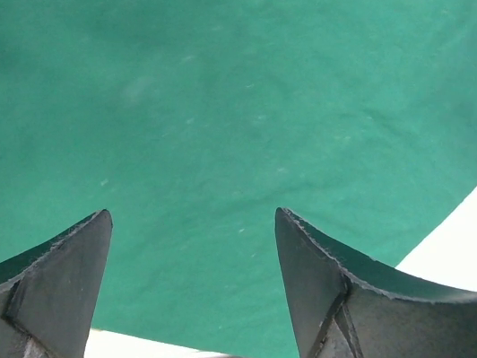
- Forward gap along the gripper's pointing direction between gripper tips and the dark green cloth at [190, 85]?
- The dark green cloth at [190, 85]: 11.5 centimetres.
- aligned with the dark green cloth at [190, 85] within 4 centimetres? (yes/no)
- yes
